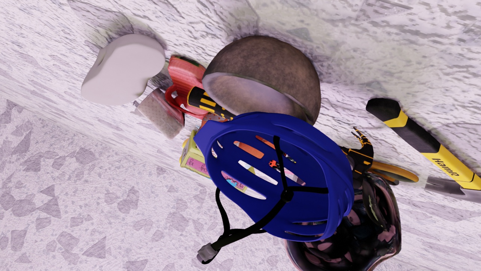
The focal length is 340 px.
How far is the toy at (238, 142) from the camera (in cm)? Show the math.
Opposite edges: (194, 137), (279, 145)
True size ≈ 17.8 cm
Size in the image = √((279 − 194)² + (145 − 137)²) = 85 px
Depth = focal length × true size ÷ size in the image = 340 × 17.8 ÷ 85 = 71.2 cm
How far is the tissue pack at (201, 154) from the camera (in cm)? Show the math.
Opposite edges: (203, 121), (254, 172)
True size ≈ 19.7 cm
Size in the image = √((254 − 203)² + (172 − 121)²) = 72 px
Depth = focal length × true size ÷ size in the image = 340 × 19.7 ÷ 72 = 93.0 cm
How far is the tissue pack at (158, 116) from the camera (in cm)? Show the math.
Opposite edges: (146, 96), (180, 131)
True size ≈ 10.2 cm
Size in the image = √((180 − 146)² + (131 − 96)²) = 49 px
Depth = focal length × true size ÷ size in the image = 340 × 10.2 ÷ 49 = 70.8 cm
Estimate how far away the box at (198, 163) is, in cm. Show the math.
Opposite edges: (182, 146), (247, 187)
True size ≈ 23.6 cm
Size in the image = √((247 − 182)² + (187 − 146)²) = 77 px
Depth = focal length × true size ÷ size in the image = 340 × 23.6 ÷ 77 = 104.2 cm
